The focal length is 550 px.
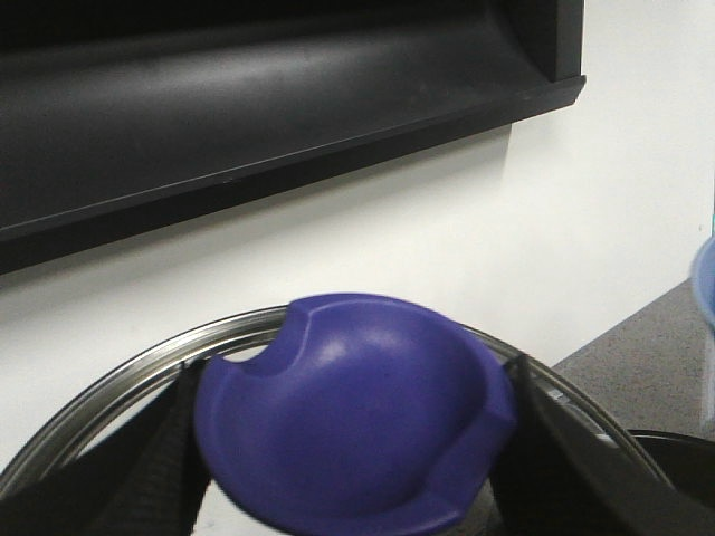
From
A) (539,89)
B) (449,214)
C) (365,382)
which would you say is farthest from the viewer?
(449,214)

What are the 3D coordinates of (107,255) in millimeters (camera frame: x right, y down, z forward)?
(-152, 6, 336)

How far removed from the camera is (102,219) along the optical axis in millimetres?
270

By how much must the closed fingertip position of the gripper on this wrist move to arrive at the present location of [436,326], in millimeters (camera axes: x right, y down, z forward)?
(18, -15, 9)

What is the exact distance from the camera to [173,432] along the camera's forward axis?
8.6cm

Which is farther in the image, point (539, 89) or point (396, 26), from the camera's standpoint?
point (539, 89)

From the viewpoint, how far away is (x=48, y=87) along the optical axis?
0.922ft

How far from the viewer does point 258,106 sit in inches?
12.95

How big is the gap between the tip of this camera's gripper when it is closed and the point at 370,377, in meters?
0.007

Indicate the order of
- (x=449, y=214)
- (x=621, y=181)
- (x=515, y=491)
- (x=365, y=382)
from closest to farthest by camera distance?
(x=515, y=491) → (x=365, y=382) → (x=449, y=214) → (x=621, y=181)

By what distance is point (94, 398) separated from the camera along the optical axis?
0.522ft

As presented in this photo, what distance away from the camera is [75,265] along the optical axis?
0.328 m

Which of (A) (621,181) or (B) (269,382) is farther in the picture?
(A) (621,181)

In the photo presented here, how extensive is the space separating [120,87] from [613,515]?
30.2 cm

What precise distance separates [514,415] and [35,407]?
0.322 metres

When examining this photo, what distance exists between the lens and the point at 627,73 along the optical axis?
586 mm

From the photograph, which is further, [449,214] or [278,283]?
[449,214]

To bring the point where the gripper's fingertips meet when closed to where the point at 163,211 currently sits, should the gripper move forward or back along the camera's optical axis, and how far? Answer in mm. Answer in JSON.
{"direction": "forward", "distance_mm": 171}

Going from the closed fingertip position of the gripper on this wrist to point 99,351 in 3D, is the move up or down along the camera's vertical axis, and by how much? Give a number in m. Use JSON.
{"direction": "down", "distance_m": 0.032}

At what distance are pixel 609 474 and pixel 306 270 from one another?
0.349 metres

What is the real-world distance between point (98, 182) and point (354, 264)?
0.214 metres

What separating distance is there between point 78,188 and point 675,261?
2.380 feet

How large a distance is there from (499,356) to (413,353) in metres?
0.067

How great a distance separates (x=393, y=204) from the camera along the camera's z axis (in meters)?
0.454

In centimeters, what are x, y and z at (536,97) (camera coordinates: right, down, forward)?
(13.6, -11.3, 42.3)

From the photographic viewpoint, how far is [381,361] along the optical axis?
0.406 ft

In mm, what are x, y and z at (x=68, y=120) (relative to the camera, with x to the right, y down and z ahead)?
(-147, -64, 282)
